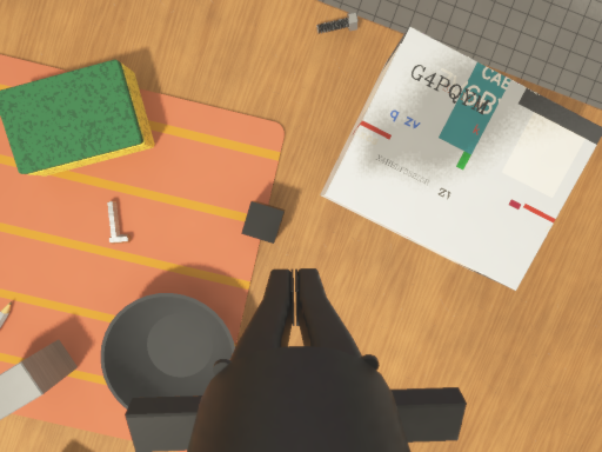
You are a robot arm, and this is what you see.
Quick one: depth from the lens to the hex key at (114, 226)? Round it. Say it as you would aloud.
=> thirty-two centimetres
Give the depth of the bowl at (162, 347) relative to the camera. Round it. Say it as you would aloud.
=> thirty-three centimetres
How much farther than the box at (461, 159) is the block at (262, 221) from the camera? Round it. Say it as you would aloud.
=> four centimetres
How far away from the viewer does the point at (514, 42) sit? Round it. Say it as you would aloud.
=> ninety-three centimetres
